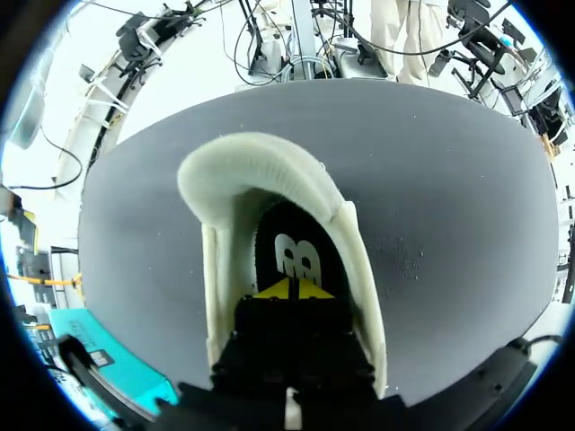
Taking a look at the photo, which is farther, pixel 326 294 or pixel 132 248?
pixel 132 248

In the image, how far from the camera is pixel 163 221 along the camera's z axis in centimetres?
18.6

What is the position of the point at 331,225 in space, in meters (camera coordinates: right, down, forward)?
(0.013, 0.005, 0.061)

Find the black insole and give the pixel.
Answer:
(289, 256)

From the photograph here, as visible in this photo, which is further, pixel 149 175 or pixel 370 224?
pixel 149 175

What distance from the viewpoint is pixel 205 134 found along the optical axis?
19.5 cm

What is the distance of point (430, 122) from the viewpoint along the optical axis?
0.153 meters

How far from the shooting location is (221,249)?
0.080 metres

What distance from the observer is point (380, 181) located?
0.501 feet

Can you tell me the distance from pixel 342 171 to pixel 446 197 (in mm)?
109

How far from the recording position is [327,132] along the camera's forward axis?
169 mm

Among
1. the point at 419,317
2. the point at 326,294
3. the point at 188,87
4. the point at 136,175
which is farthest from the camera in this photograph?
the point at 188,87

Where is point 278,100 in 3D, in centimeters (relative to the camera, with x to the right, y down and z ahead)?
(-1.5, -12.5, 18.6)

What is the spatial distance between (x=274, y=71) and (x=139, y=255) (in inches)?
37.55

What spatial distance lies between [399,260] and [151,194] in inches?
11.34

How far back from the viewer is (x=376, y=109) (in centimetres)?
16.5

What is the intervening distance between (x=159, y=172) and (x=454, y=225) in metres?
0.343

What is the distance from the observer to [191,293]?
0.542 ft
